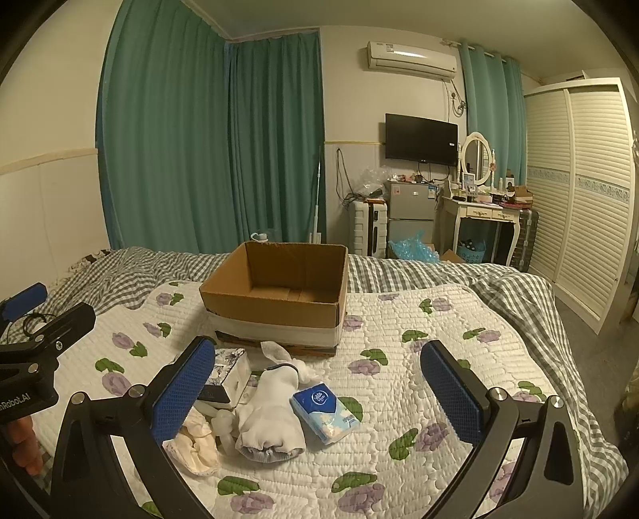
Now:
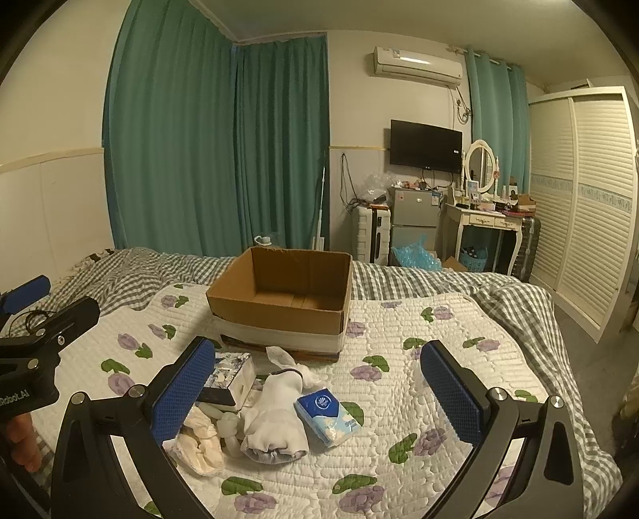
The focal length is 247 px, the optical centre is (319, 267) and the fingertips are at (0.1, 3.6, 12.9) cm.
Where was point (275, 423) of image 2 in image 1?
[270, 420]
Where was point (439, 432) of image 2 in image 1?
[441, 427]
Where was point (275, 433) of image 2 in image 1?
[271, 430]
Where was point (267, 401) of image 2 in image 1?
[263, 398]
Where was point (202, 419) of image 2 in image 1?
[197, 417]
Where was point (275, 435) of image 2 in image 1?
[270, 433]
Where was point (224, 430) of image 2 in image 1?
[219, 428]
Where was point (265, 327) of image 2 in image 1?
[260, 322]
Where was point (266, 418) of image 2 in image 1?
[261, 415]
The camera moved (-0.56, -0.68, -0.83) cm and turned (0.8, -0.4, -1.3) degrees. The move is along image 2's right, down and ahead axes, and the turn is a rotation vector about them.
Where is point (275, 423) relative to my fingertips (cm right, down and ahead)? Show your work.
Match in image 1: (270, 420)
Lens distortion: too large to triangulate
Estimated depth ≈ 22.3 cm
Right of the camera ≈ -4.7 cm
Down from the camera ≈ 16.7 cm
From the fingertips = (right, down, depth) - fingertips = (-4.7, 16.7, 22.3) - (0.1, 3.6, 12.9) = (-4.8, 13.1, 9.4) cm
Between the fingers? no
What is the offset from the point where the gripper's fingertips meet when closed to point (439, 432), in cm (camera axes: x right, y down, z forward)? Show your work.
Match in image 1: (441, 427)
Lens distortion: too large to triangulate
Estimated depth ≈ 22.2 cm
Right of the camera ≈ 14.5 cm
Down from the camera ≈ 19.9 cm
From the fingertips = (right, down, depth) - fingertips = (14.5, 19.9, 22.2) - (0.1, 3.6, 12.9) = (14.4, 16.3, 9.3) cm
Between the fingers? no
